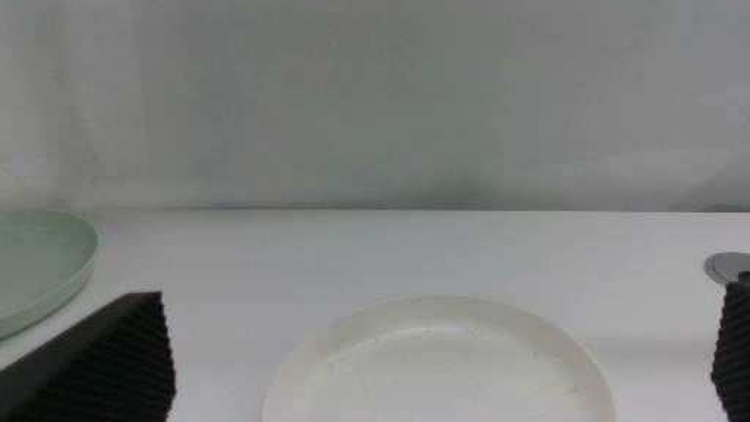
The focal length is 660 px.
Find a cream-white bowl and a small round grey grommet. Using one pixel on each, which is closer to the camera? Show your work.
Cream-white bowl: pixel (440, 367), depth ≈ 39.7 cm
Small round grey grommet: pixel (746, 270), depth ≈ 50.8 cm
Compare the depths: 39.7 < 50.8
Answer: cream-white bowl
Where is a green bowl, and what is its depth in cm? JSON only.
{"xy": [12, 277], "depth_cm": 51.6}
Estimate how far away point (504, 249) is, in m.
0.541
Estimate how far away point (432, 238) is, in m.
0.562
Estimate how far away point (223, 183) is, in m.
0.620
